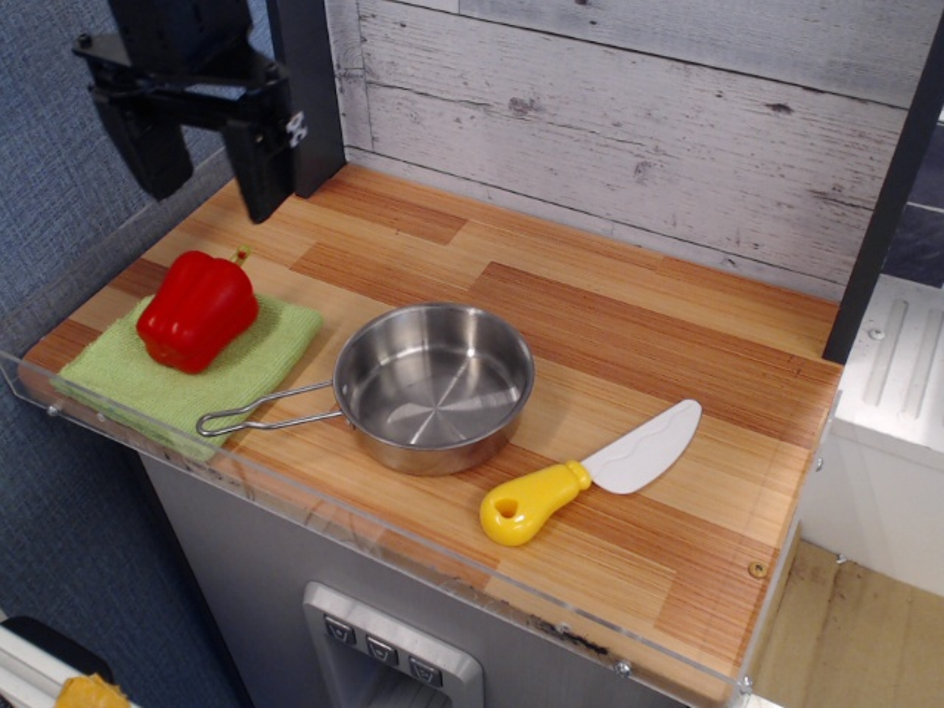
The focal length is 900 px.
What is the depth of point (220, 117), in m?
0.354
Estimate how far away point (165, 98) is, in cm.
36.5
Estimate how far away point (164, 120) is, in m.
0.370
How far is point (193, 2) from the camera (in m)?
0.332
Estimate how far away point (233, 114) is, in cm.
34.3
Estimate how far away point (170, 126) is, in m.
0.392
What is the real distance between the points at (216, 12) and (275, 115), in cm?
4.6
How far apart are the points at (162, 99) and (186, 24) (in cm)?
4.2
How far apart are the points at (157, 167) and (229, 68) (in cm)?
7.4
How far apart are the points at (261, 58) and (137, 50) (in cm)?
4.6
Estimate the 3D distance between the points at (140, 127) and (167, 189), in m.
0.032
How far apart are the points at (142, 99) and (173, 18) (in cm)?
5.3
